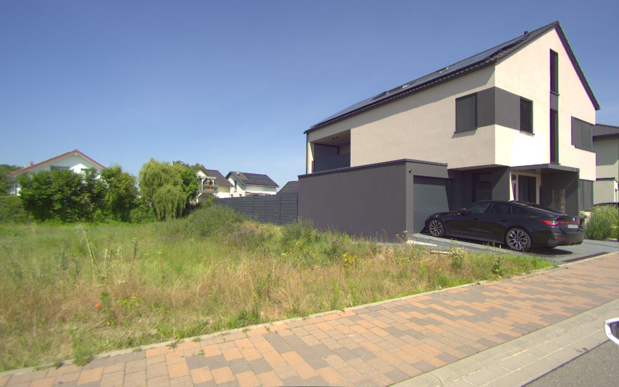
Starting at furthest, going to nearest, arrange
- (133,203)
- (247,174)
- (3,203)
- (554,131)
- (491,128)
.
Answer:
1. (247,174)
2. (133,203)
3. (3,203)
4. (554,131)
5. (491,128)

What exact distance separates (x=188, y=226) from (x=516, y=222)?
72.1 ft

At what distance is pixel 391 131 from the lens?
16.0 m

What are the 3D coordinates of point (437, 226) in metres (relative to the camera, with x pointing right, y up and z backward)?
(4.61, -1.09, -11.64)

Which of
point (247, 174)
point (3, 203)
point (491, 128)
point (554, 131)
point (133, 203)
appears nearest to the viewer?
point (491, 128)

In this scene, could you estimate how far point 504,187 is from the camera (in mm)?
12321

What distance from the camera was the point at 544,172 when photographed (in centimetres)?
1323

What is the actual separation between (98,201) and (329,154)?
2534 centimetres

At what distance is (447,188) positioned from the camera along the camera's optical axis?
1378cm

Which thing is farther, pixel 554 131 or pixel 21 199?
pixel 21 199

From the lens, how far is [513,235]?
9336mm

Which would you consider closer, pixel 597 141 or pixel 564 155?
pixel 564 155

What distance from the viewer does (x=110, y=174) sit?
33.4 meters

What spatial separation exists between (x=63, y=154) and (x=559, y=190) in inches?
2054

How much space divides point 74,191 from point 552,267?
38006mm

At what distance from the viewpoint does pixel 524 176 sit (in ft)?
44.3

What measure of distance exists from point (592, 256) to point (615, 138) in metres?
19.7

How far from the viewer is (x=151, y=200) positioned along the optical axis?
3633 centimetres

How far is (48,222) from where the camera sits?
3011cm

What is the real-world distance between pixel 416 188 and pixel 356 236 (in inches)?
121

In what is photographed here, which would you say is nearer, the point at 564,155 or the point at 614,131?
the point at 564,155

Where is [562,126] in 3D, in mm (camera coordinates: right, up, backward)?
(11901, 3180, -15069)

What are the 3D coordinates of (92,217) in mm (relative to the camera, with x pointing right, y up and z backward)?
(-22496, -2167, -32516)
